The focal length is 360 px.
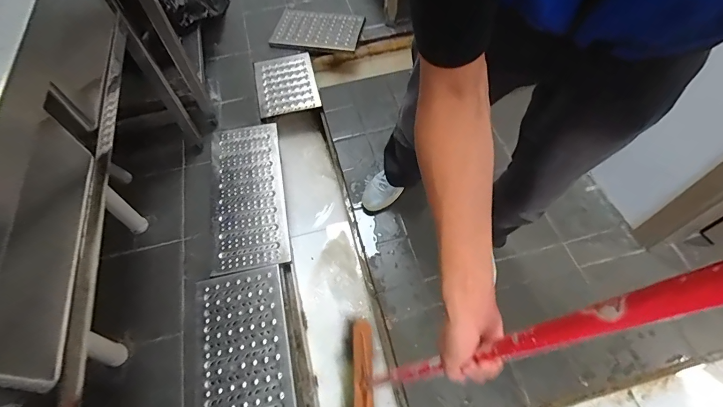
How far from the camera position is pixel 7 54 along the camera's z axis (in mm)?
376

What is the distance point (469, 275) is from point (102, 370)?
38.97 inches

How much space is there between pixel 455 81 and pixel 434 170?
86 millimetres

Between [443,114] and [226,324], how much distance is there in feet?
2.87

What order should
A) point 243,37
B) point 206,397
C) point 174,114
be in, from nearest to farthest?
point 206,397, point 174,114, point 243,37

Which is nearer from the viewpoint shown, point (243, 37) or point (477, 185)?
point (477, 185)

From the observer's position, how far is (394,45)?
61.38 inches

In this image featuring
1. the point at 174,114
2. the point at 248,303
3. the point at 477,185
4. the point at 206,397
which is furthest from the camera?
the point at 174,114

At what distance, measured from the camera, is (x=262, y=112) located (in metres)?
1.37

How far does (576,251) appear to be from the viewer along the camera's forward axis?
3.511 feet

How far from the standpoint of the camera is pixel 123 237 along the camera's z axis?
1.10m

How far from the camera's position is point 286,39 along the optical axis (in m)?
1.52

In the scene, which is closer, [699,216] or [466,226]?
[466,226]

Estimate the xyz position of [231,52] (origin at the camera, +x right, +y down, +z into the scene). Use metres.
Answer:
(-0.554, -0.642, 1.553)

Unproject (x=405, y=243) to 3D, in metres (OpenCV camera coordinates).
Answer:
(0.134, 0.122, 1.107)

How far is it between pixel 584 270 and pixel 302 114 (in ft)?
3.55

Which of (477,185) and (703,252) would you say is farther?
(703,252)

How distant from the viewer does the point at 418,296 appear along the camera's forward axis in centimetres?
101.9

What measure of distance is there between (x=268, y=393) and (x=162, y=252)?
54.7cm

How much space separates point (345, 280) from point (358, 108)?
0.65m

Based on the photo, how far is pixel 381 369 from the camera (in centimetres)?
103.3

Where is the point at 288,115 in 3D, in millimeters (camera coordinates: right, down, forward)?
(-277, -335, 1384)

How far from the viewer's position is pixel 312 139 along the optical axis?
4.614ft
